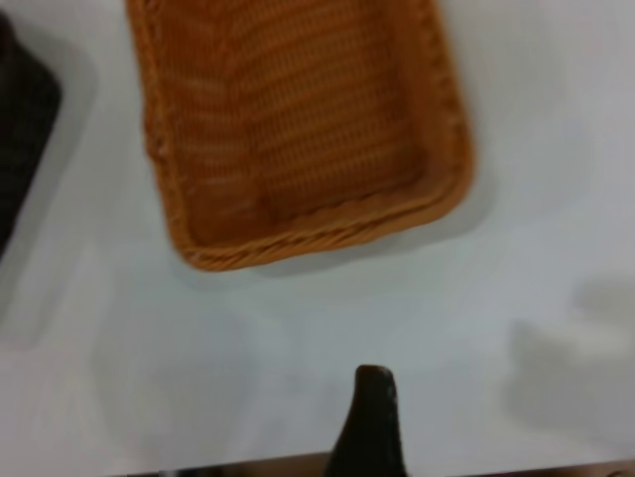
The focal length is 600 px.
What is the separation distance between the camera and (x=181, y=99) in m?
0.459

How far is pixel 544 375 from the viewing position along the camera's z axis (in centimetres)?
39.8

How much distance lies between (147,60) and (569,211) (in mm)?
312

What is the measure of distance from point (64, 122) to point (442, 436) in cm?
43.5

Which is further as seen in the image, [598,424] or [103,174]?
[103,174]

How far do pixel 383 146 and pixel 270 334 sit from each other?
0.555 ft

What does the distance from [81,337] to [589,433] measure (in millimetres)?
416

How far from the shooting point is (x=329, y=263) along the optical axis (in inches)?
18.04

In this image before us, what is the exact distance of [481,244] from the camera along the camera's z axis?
419mm

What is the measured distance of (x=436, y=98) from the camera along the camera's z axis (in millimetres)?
363

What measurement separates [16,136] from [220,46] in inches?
7.92

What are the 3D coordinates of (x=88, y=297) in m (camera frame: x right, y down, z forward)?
(-0.201, 0.049, 0.546)

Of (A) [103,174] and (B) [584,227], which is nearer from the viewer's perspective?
(B) [584,227]

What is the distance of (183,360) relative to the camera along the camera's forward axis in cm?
49.9

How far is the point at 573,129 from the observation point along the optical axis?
407 millimetres

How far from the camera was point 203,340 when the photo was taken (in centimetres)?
49.4

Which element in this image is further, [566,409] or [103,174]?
[103,174]

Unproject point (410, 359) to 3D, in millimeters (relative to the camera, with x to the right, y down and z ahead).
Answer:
(70, 82, 430)

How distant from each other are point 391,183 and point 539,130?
0.108 metres

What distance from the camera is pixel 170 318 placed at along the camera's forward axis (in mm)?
509

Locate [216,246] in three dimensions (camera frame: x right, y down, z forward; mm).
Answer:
(-66, 2, 417)
